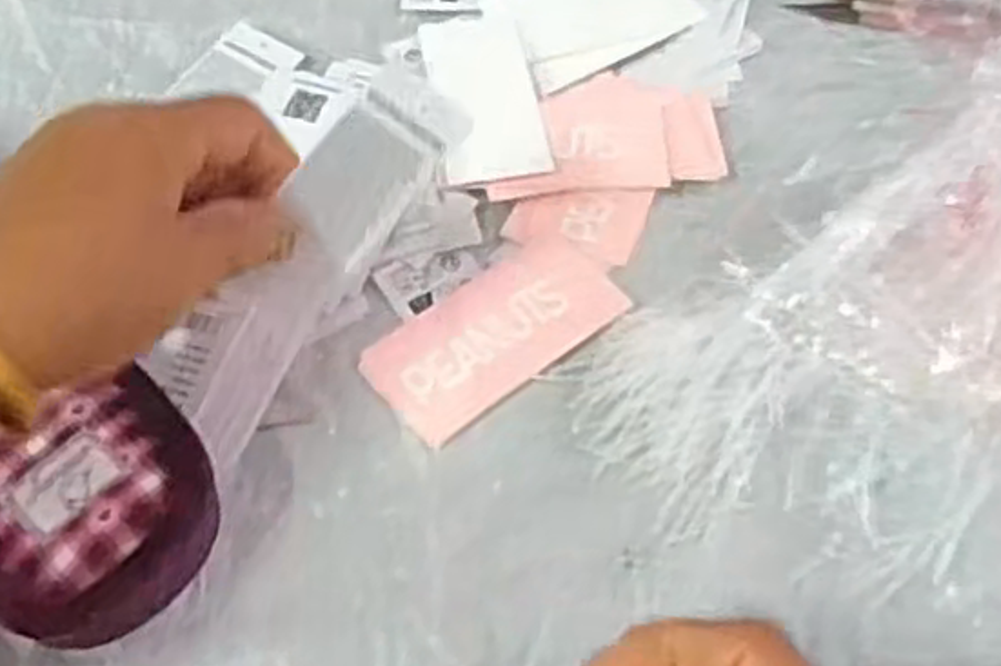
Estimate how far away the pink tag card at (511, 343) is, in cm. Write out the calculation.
Edges: (389, 407), (592, 261)
Physical size: about 9.5 cm
Apparent size = sqrt((592 - 389)^2 + (407 - 261)^2) = 250 px
Focal length: about 1200 px
Distance from the camera = focal length * physical size / apparent size = 1200 * 9.5 / 250 = 45.6 cm
